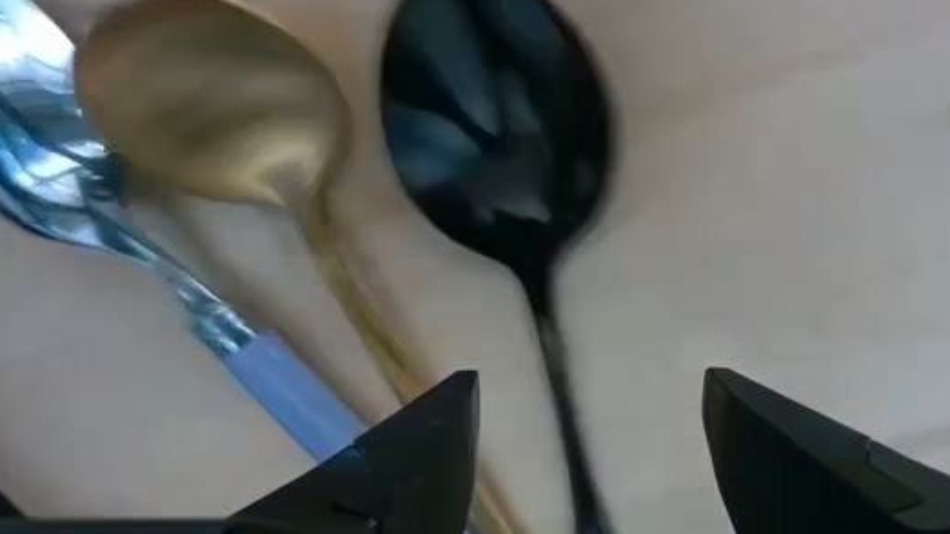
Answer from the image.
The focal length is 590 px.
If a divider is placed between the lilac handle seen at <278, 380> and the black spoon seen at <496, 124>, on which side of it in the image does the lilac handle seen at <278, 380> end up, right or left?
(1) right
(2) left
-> 2
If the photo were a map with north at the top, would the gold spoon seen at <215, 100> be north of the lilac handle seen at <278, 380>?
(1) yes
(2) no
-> 1
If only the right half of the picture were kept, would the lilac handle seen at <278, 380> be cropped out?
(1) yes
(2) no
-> 1
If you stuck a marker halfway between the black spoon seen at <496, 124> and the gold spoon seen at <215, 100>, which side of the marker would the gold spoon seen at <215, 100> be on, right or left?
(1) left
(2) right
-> 1
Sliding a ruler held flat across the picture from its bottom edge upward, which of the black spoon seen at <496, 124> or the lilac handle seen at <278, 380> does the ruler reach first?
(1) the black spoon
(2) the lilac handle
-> 2
